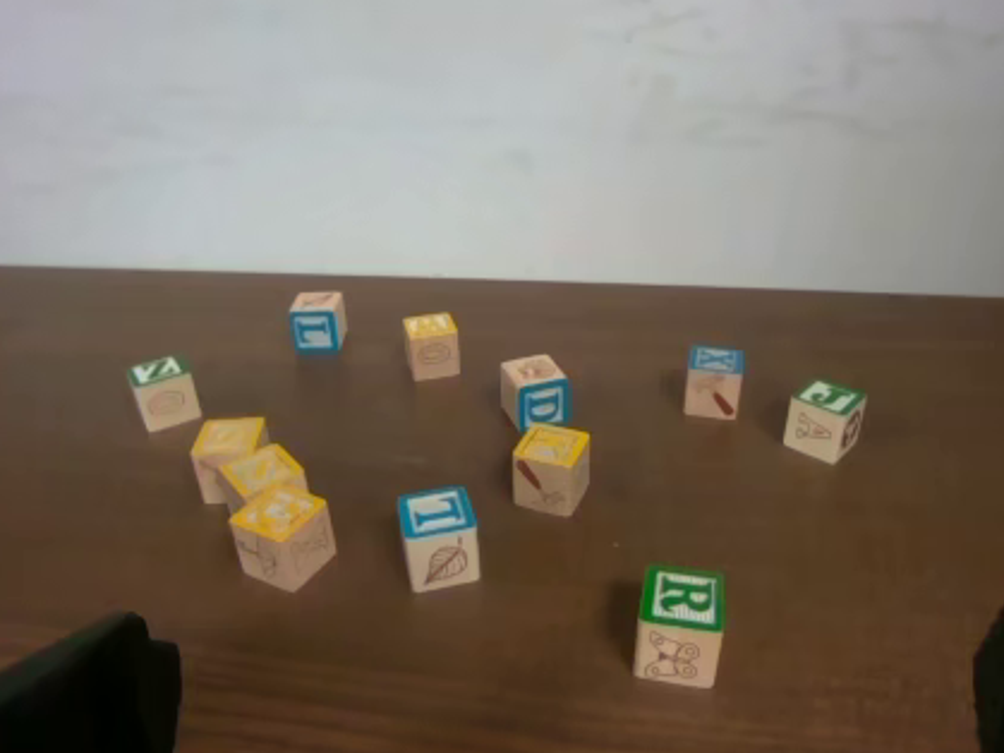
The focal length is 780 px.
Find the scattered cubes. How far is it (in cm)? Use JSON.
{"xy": [681, 627], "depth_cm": 27.8}
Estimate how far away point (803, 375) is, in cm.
49.8
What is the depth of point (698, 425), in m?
0.45
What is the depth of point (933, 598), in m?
0.33
